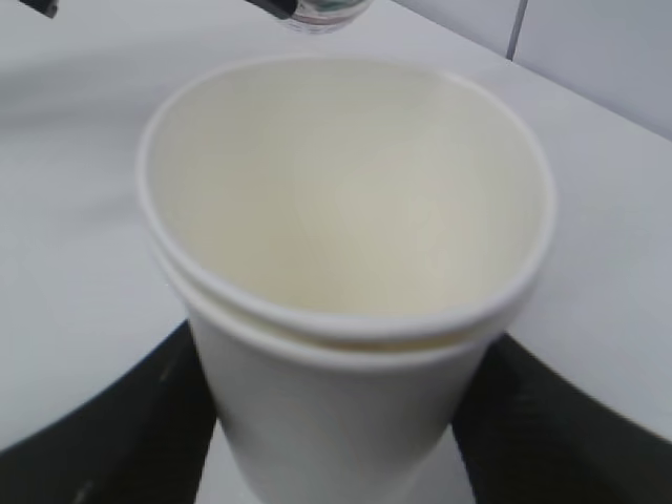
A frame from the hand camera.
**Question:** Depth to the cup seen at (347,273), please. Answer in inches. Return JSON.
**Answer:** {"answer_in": 5.6}

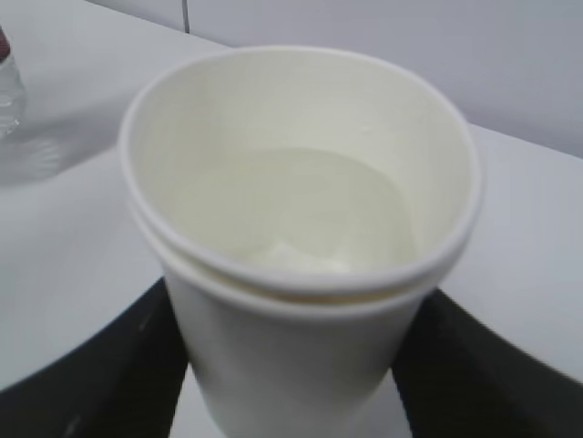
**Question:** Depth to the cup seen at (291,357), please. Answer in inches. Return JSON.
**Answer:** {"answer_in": 3.2}

